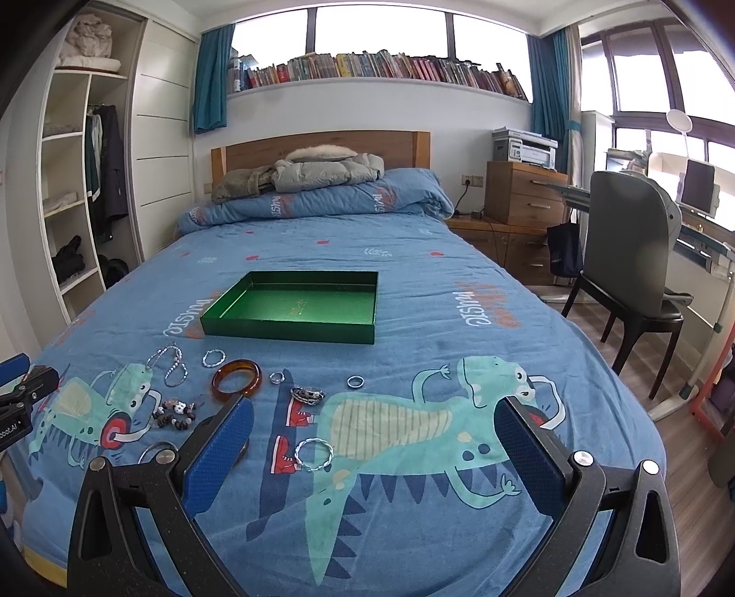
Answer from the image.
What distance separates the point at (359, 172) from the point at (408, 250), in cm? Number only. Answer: 78
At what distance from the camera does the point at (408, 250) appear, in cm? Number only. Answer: 87
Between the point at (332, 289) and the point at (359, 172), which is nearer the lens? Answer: point at (332, 289)
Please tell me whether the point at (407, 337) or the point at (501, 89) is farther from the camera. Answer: point at (501, 89)
